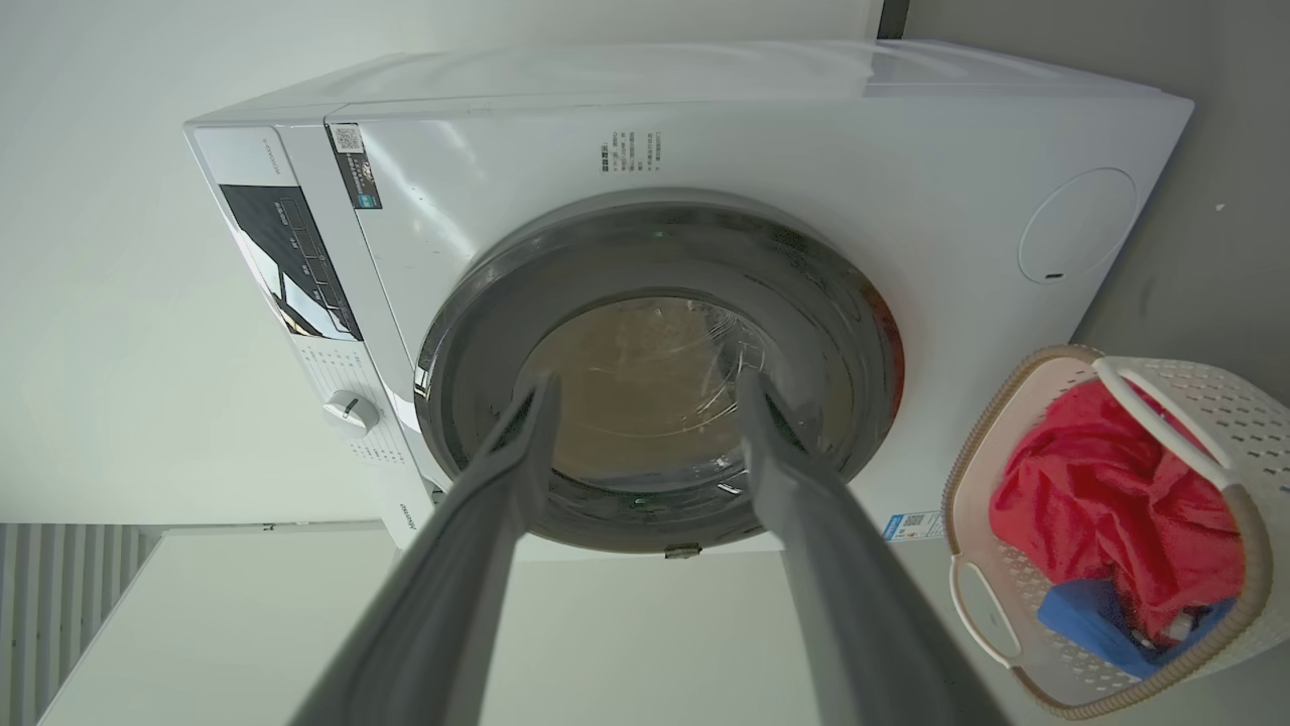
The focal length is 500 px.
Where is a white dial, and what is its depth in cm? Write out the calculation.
Pixel: (351, 409)
Opposite edges: (334, 394), (369, 430)
Span in the image = √((369 − 334)² + (430 − 394)²) = 50 px
Physical span ≈ 5.3 cm
Distance = focal length × physical span ÷ span in the image = 500 × 5.3 ÷ 50 = 53.0 cm
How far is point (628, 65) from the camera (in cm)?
55.2
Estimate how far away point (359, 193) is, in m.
0.394
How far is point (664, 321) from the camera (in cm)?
51.8
